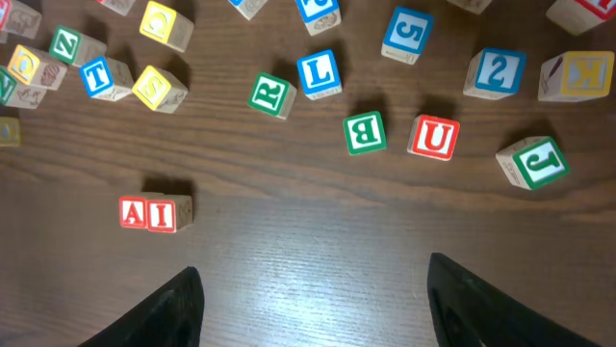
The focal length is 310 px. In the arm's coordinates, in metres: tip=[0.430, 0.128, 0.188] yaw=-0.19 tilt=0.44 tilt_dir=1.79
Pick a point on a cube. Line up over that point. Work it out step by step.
Cube: at (531, 160)
Spot straight below the gripper: (344, 204)
Gap right in the picture ≈ 0.139 m
Gap up in the picture ≈ 0.041 m
Picture right, in the arm's axes = (cos(yaw), sin(yaw)) = (cos(-0.19), sin(-0.19)) = (0.982, -0.189)
Picture up, in the arm's axes = (-sin(yaw), cos(yaw)) = (0.189, 0.982)
Move = gap right × picture right + gap up × picture up = 0.139 × (0.982, -0.189) + 0.041 × (0.189, 0.982) = (0.144, 0.014) m
Target = tip + move = (0.430, 0.128) + (0.144, 0.014) = (0.574, 0.142) m
Distance to move = √(0.144² + 0.014²) = 0.145 m
Lined up before moving (within 0.02 m)? 0.145 ≥ 0.02, so no
